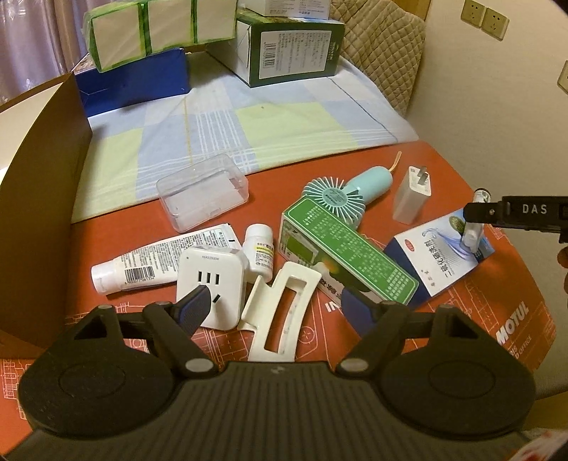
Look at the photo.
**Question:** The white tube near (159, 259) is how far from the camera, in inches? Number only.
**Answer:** 8.5

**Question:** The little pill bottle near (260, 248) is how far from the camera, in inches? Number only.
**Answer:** 8.5

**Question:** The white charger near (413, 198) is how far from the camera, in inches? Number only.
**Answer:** 9.7

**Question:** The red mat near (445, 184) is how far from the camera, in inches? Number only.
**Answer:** 12.9

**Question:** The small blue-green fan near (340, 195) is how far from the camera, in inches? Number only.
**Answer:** 9.7

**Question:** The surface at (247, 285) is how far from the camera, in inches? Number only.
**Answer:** 8.0

